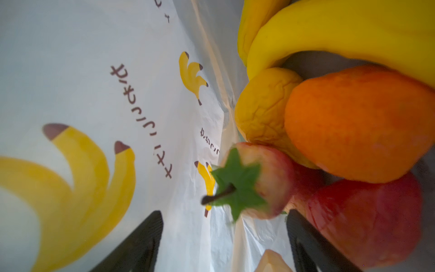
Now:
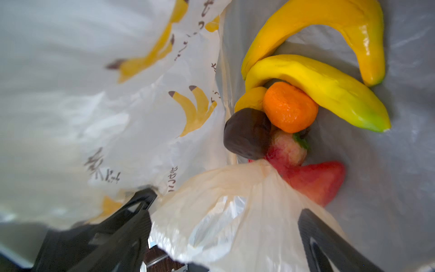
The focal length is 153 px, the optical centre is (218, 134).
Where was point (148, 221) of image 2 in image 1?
on the gripper
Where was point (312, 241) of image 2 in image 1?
on the gripper
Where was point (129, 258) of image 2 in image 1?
on the gripper
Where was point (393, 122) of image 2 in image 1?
out of view
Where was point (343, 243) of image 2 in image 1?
on the gripper
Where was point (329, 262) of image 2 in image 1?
on the gripper
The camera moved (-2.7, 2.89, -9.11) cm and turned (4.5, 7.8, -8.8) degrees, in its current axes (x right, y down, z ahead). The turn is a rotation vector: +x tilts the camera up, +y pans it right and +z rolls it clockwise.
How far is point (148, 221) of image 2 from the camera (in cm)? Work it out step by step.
In image 1: it moves with the camera, so can't triangulate
Depth ≈ 9.7 cm
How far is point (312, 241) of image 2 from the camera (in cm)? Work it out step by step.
In image 1: it moves with the camera, so can't triangulate
Depth ≈ 8.4 cm
